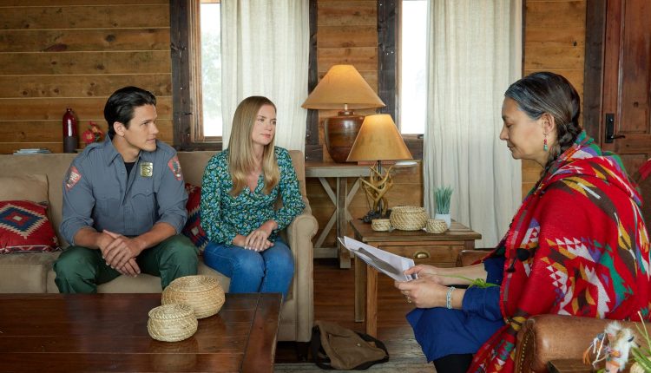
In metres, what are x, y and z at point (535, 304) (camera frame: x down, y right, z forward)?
(0.25, 0.44, 1.16)

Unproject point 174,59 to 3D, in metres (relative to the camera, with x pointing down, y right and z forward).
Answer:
(-0.97, -1.15, 4.18)

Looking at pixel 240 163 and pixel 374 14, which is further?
pixel 374 14

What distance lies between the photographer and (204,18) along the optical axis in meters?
4.29

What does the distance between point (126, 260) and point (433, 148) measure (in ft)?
8.82

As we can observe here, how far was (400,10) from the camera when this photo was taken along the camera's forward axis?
13.7 feet

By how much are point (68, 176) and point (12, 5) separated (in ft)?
8.81

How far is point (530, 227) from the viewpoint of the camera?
1245mm

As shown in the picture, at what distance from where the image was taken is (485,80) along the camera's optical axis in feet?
13.5

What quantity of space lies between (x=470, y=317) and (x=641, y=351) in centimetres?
61

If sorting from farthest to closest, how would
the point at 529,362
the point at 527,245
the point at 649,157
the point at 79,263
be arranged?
the point at 649,157 > the point at 79,263 > the point at 527,245 > the point at 529,362

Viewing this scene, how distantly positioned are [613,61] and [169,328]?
4.04 m

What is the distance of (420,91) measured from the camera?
431 centimetres

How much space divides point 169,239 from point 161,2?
103 inches

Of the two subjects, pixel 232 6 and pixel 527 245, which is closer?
pixel 527 245

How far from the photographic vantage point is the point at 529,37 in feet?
13.9

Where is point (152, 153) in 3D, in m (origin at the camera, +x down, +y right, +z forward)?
(-0.15, -0.75, 2.38)

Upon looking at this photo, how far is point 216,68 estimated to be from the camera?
14.2 feet

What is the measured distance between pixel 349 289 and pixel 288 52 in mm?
1851

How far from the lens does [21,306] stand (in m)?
1.62

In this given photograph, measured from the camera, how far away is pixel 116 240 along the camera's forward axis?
2.05m

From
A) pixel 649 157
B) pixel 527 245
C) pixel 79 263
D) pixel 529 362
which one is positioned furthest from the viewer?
pixel 649 157

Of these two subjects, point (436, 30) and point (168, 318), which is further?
point (436, 30)
